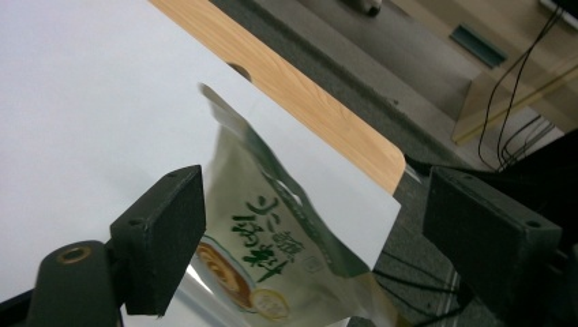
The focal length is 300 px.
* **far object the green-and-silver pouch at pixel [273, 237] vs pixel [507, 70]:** pixel [507, 70]
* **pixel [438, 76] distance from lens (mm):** 1607
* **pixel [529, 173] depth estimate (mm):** 979
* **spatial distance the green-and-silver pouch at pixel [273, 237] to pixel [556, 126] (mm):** 1446
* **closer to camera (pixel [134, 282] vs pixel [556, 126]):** pixel [134, 282]
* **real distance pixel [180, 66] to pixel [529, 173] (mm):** 1139
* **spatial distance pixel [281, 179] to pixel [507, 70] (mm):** 1318
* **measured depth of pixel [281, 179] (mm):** 146
